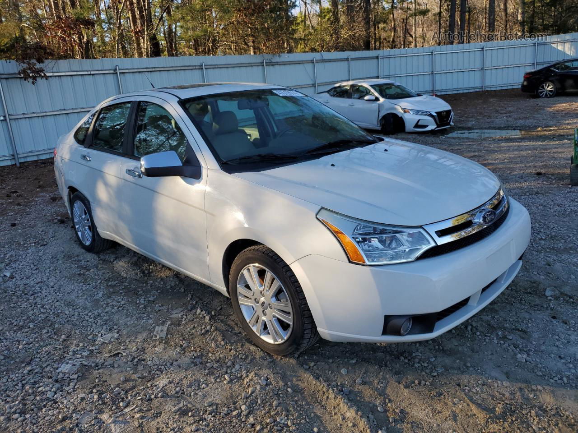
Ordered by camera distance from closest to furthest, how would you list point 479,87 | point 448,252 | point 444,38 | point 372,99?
1. point 448,252
2. point 372,99
3. point 479,87
4. point 444,38

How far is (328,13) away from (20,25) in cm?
1671

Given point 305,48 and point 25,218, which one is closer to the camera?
point 25,218

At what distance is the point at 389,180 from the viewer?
3139 mm

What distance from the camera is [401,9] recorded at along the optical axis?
3644cm

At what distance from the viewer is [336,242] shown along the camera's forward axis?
2.69m

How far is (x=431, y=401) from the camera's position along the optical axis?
9.04 feet

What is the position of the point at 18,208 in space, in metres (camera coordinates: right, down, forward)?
(-4.10, -0.12, 7.55)

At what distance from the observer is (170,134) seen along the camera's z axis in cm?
387

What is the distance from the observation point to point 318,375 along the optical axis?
3.05 meters

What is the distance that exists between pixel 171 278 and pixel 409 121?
910 centimetres

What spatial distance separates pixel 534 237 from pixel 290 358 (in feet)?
9.91

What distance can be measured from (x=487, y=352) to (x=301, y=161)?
1755 millimetres

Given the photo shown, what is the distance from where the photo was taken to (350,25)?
24094 millimetres

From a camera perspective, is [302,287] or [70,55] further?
[70,55]

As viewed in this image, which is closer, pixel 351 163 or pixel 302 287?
pixel 302 287

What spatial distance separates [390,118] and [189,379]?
10.5 metres

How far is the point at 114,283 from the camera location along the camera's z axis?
4.60m

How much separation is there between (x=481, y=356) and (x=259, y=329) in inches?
55.7

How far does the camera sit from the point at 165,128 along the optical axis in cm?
393

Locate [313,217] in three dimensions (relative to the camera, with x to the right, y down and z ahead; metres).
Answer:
(0.14, 0.00, 2.79)

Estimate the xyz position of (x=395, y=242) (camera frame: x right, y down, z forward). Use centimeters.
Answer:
(58, 14, 269)

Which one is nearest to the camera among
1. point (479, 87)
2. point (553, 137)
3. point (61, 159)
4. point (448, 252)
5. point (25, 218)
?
point (448, 252)
